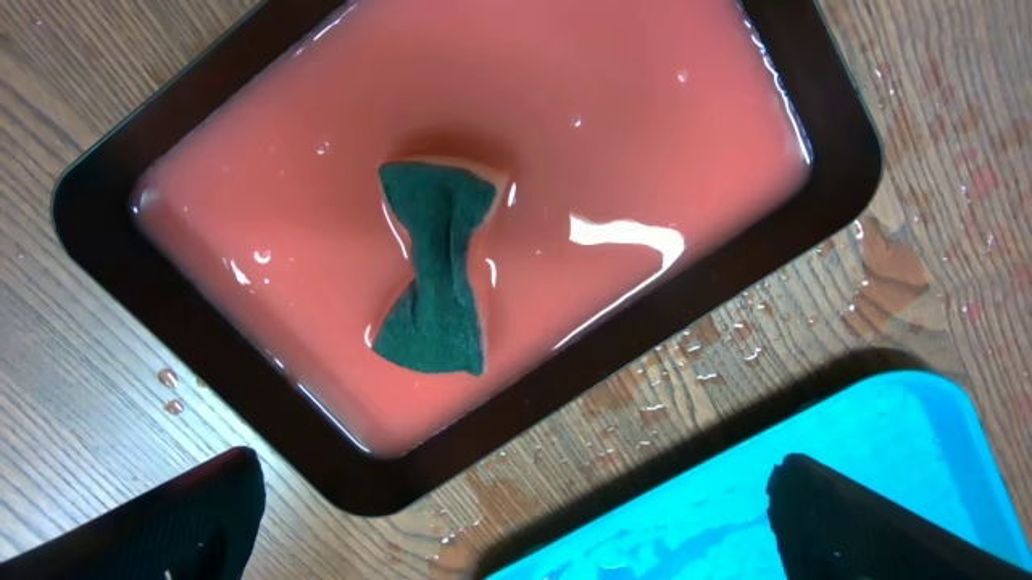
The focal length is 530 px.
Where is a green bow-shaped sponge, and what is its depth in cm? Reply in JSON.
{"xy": [437, 266], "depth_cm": 21.4}
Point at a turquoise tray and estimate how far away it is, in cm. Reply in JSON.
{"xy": [855, 443], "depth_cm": 28.3}
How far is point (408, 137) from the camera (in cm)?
21.8
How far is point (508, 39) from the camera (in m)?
0.208
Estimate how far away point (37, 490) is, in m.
0.272
